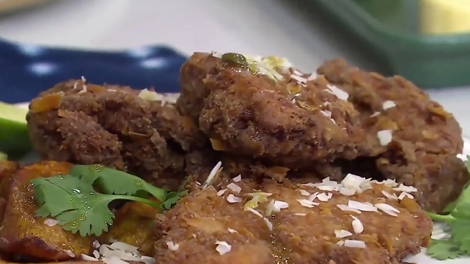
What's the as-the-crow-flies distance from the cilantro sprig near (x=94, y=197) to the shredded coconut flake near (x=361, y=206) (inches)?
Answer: 4.5 in
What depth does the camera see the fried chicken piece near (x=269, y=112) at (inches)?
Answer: 13.9 in
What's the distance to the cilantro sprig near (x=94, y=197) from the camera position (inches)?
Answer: 14.2 in
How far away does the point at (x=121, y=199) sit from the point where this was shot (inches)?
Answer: 14.4 in
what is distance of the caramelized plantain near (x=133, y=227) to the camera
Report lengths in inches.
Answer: 14.5 in
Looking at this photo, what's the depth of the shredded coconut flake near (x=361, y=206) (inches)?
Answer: 13.8 in
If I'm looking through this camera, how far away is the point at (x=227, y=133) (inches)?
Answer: 14.0 in
